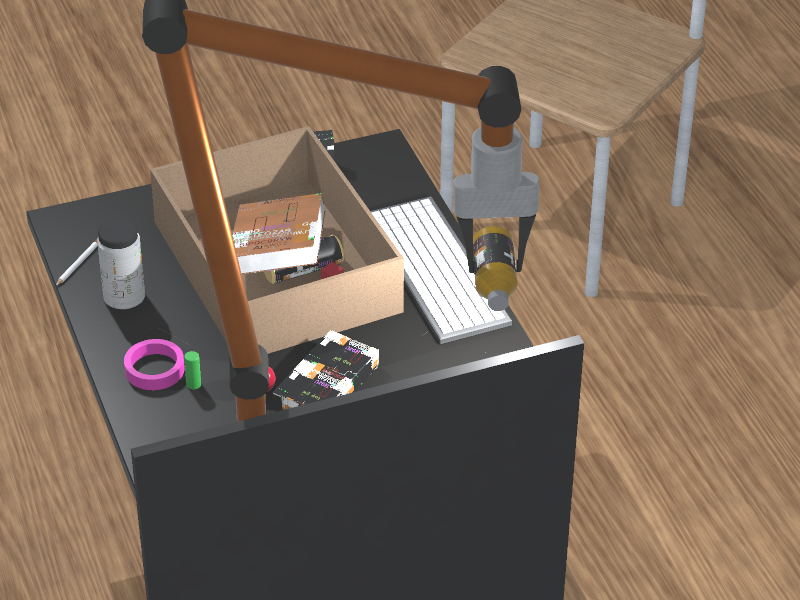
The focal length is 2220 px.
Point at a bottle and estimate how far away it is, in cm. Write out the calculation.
Location: (494, 266)
Edge pixels: (474, 270), (515, 266)
Apparent span = √((515 - 474)² + (270 - 266)²) = 41 px
True span ≈ 6.0 cm
Distance from the camera = focal length × true span / apparent span = 2220 × 6.0 / 41 = 324.9 cm
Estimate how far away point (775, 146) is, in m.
5.221
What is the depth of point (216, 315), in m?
3.717
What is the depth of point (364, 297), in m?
3.701
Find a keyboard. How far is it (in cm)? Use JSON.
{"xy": [438, 271], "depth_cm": 381.7}
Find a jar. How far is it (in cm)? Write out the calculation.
Location: (121, 264)
Edge pixels: (116, 219), (126, 308)
Apparent span = √((126 - 116)² + (308 - 219)²) = 90 px
True span ≈ 15.7 cm
Distance from the camera = focal length × true span / apparent span = 2220 × 15.7 / 90 = 387.3 cm
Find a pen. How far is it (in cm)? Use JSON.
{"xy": [77, 262], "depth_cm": 384.2}
